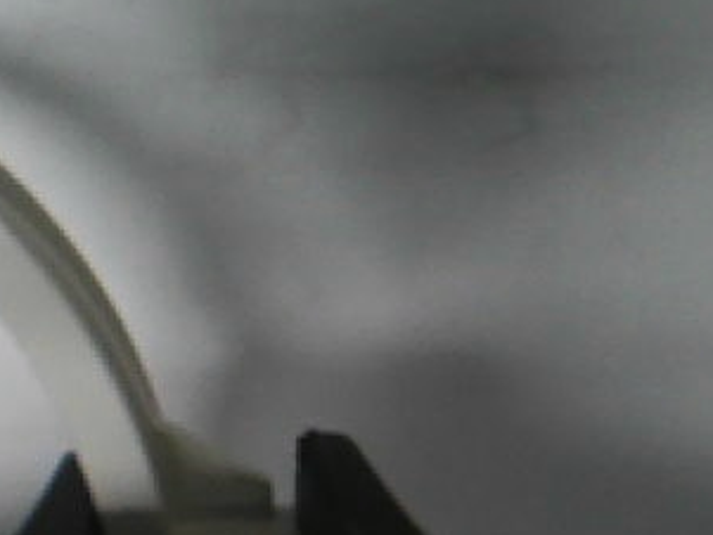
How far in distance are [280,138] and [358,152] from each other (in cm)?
1.0

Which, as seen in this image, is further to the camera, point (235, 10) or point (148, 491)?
point (235, 10)

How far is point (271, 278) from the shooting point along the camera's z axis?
0.15 meters

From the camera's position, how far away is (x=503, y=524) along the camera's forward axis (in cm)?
16.3

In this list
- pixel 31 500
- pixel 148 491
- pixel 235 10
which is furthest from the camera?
pixel 235 10

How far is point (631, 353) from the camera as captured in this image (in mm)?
163

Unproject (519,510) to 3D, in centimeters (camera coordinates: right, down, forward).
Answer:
(2.1, 3.2, 16.3)

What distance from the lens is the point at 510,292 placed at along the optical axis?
6.27 inches

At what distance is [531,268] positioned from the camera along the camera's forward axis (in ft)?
0.52

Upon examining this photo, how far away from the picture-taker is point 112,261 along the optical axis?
15.1 cm

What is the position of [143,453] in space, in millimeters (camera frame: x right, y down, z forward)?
(-18, 16, 99)

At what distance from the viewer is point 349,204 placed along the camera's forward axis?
0.507 feet

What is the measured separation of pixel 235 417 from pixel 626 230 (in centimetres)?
5.7

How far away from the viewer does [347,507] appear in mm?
97

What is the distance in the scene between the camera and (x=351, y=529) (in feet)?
0.31

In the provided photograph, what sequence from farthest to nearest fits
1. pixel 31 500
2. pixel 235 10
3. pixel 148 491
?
1. pixel 235 10
2. pixel 31 500
3. pixel 148 491

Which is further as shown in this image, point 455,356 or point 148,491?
point 455,356

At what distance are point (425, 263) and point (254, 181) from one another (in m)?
0.03

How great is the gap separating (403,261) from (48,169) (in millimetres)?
48

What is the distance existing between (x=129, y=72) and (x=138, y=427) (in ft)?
0.21

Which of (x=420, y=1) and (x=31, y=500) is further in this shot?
(x=420, y=1)

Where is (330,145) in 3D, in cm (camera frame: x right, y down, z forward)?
(-0.3, -1.6, 15.3)
